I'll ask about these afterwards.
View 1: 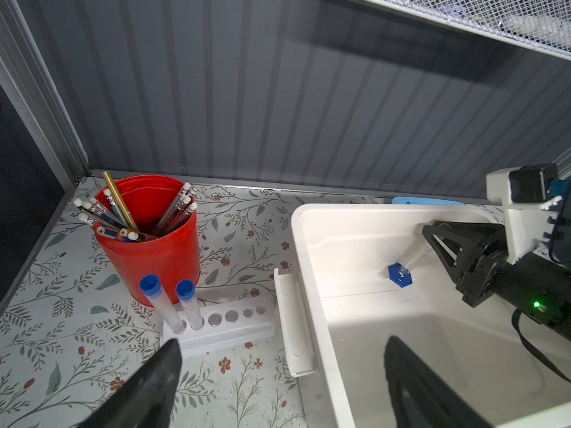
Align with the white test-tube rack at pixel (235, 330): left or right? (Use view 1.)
left
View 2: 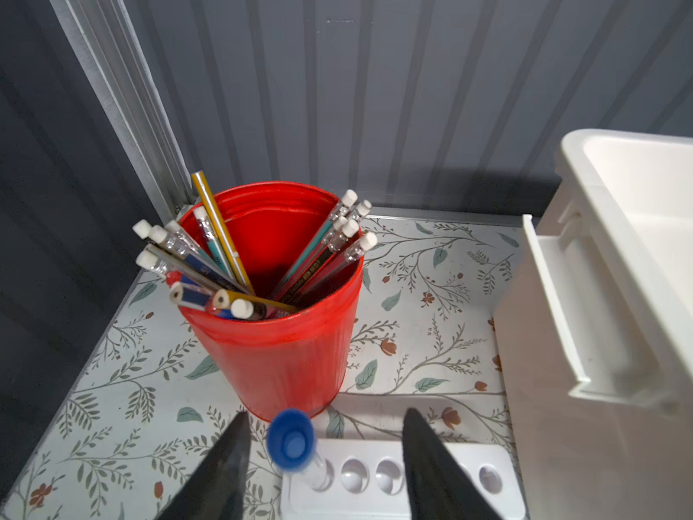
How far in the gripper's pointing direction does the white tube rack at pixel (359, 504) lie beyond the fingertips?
3.2cm
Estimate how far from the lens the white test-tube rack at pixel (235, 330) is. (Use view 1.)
31.4cm
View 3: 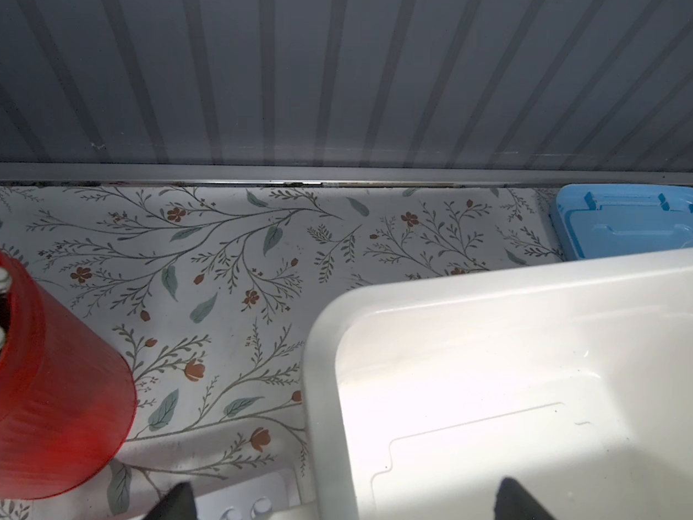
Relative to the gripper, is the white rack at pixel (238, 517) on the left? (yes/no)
yes
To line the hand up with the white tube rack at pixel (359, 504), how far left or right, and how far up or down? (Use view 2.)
2.1cm right, then 11.1cm down
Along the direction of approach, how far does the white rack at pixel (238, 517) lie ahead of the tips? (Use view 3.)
8.0cm
